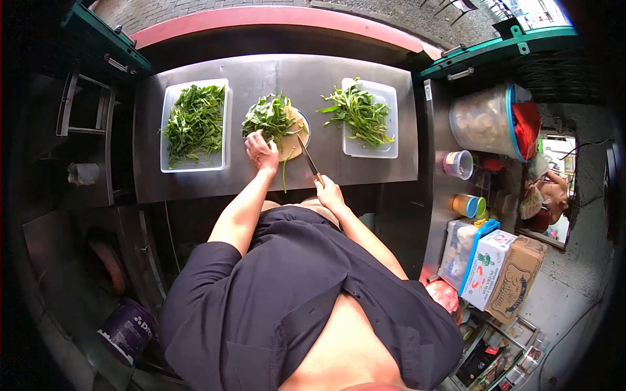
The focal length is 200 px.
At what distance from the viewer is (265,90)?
2.306 ft

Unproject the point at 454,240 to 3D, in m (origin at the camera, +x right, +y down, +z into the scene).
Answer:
(0.816, 0.269, 0.943)

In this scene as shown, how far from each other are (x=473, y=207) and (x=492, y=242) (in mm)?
255

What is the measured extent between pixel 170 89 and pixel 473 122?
4.545 ft

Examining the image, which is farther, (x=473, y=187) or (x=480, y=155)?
(x=473, y=187)

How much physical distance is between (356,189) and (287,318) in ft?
5.440

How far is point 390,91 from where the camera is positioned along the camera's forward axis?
0.812 m

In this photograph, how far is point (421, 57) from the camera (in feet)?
2.805

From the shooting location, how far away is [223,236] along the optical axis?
0.386 meters

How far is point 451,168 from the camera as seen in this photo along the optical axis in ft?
2.810

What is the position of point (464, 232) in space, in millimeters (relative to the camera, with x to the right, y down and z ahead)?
(839, 208, 878)

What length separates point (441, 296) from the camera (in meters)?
0.940

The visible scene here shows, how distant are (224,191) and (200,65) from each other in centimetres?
55.3

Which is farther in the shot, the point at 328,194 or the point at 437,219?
the point at 437,219

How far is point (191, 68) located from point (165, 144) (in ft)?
1.101

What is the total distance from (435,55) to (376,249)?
121.5 cm

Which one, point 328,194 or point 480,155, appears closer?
point 328,194

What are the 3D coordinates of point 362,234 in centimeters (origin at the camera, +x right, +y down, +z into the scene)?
(13.2, 11.0, 54.7)

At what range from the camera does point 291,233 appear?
0.421 metres

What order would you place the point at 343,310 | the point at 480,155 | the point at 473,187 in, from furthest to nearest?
1. the point at 473,187
2. the point at 480,155
3. the point at 343,310

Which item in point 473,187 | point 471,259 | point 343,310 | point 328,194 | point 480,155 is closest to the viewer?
point 343,310

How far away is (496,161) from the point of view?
79.9 centimetres

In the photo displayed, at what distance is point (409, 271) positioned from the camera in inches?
43.90
